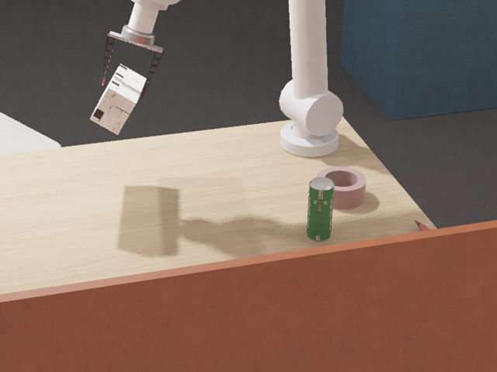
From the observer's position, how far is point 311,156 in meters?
3.054

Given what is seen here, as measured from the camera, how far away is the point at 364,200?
9.463 feet

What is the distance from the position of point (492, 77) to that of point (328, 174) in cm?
230.4

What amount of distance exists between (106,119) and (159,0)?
0.895 ft

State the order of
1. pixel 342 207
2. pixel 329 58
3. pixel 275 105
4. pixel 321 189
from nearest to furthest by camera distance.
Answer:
pixel 321 189
pixel 342 207
pixel 275 105
pixel 329 58

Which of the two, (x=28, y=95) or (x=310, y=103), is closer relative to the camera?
(x=310, y=103)

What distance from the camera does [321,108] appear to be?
3007 mm

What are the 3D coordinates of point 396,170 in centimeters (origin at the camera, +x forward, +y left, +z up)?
(463.5, -53.8, 5.5)

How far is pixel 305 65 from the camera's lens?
9.720 feet

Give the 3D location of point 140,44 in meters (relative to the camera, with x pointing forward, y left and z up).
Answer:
(2.699, 0.229, 0.300)

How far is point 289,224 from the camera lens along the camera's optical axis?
278.8cm

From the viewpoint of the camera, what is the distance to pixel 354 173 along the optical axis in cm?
289.8

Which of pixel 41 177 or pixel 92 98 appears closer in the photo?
pixel 41 177

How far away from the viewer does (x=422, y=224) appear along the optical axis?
2.772m

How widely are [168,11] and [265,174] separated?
3.072 m

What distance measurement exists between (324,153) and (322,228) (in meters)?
0.391

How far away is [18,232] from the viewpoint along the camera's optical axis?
2.727 metres

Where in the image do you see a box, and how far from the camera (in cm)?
(118, 99), 266.1 cm
